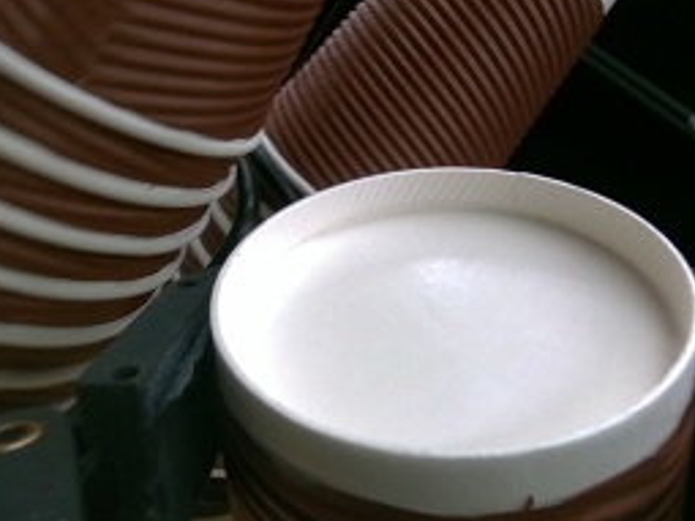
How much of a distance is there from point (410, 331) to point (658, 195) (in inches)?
47.31

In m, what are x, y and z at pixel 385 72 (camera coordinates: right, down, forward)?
(0.012, -0.058, 0.183)

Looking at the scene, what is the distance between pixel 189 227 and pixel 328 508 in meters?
0.098

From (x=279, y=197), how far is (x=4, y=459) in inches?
5.08

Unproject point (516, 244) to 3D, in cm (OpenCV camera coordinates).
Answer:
(2.8, -0.3, 9.5)

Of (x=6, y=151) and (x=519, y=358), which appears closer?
(x=519, y=358)

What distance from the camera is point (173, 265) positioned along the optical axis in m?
0.158

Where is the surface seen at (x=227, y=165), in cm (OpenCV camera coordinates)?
(-2.8, -2.3, 14.5)

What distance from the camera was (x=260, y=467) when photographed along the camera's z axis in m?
0.071

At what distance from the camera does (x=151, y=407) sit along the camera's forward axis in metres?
0.070

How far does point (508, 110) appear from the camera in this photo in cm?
18.8

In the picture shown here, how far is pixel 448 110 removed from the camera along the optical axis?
0.602 ft

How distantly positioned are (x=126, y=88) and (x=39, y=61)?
1.4 centimetres

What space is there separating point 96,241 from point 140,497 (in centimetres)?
7.1

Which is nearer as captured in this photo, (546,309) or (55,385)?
(546,309)

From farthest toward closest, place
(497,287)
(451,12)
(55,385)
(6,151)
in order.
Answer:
(451,12) → (55,385) → (6,151) → (497,287)

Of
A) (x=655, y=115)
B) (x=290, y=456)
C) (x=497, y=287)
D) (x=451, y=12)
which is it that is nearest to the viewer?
(x=290, y=456)

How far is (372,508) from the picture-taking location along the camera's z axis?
0.207 feet

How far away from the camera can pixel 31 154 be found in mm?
112

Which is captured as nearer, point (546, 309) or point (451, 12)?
point (546, 309)

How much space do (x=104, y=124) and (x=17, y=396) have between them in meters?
0.075

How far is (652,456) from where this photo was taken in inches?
2.55

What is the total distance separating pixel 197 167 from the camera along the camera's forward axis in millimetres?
133
